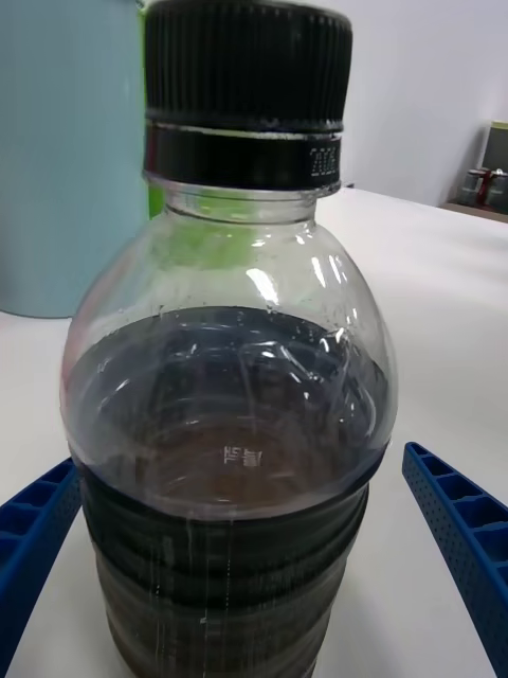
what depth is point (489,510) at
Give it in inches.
4.4 inches

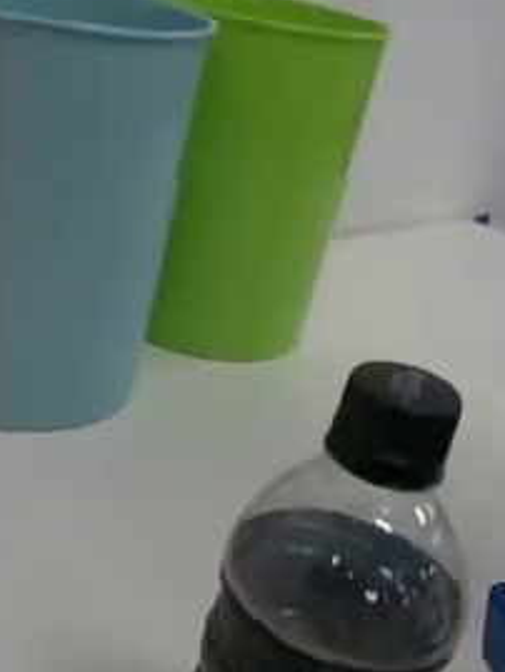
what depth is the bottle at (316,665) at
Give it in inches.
10.1 inches

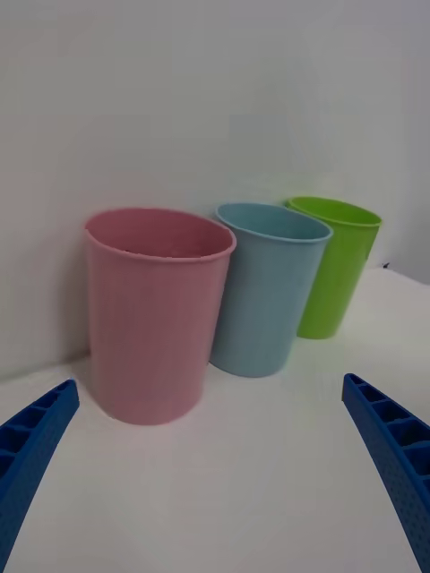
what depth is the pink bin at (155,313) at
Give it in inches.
13.8 inches

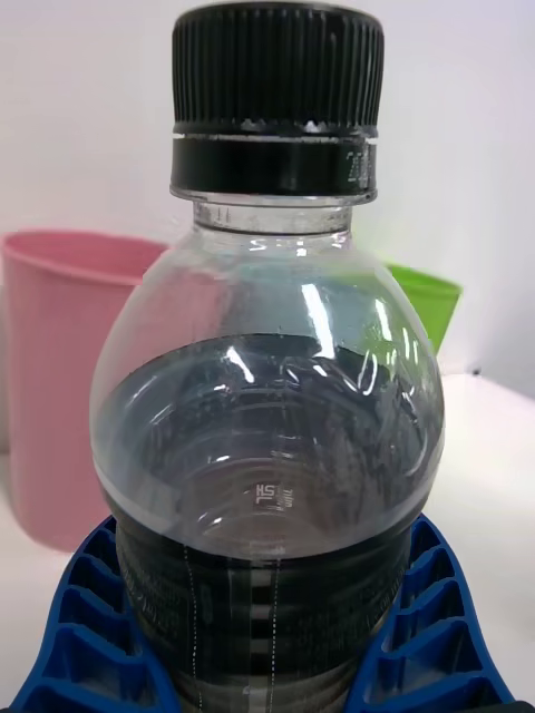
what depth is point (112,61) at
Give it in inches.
13.8 inches

